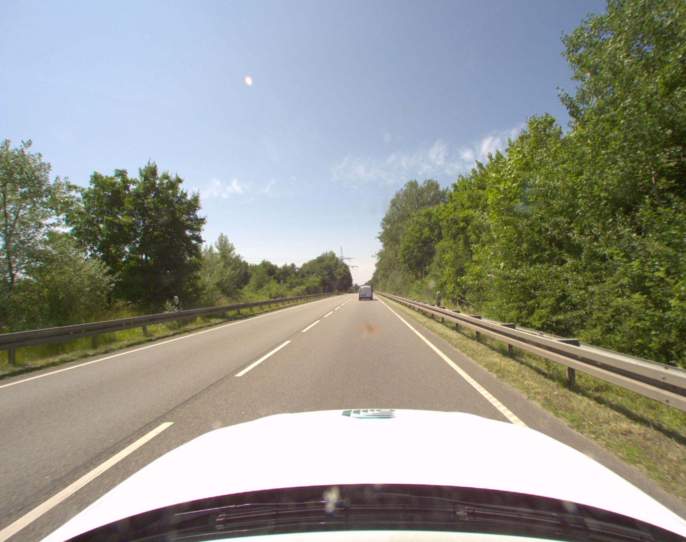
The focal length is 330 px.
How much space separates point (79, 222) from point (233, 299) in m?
12.5

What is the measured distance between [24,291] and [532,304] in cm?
1572

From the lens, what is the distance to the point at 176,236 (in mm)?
20330

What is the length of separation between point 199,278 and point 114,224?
8.22 meters

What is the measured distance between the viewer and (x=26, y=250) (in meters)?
11.0

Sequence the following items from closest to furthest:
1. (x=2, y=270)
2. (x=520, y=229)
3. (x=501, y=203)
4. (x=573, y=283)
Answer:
1. (x=573, y=283)
2. (x=520, y=229)
3. (x=501, y=203)
4. (x=2, y=270)

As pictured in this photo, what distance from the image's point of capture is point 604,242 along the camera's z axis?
5993 mm

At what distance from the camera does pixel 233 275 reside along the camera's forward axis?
3176 cm

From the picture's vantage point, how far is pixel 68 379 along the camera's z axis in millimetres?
6135

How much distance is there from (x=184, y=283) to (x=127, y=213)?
4788 mm

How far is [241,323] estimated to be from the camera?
50.4 ft

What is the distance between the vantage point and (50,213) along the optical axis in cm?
1331

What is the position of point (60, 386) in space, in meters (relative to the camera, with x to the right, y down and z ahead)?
(-4.61, 1.89, 5.62)

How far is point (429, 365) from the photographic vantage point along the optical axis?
6.18m

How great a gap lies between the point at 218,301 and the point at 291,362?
73.5ft

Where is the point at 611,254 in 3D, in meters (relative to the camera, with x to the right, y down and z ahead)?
(5.42, -0.33, 6.25)

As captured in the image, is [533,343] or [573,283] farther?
[573,283]

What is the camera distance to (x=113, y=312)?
15069mm

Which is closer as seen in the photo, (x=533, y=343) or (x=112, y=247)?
(x=533, y=343)

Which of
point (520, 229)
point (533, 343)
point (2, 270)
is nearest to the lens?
point (533, 343)

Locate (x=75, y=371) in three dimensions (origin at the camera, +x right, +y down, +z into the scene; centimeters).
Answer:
(-515, 194, 663)

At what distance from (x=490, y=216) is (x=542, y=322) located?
11.6 ft
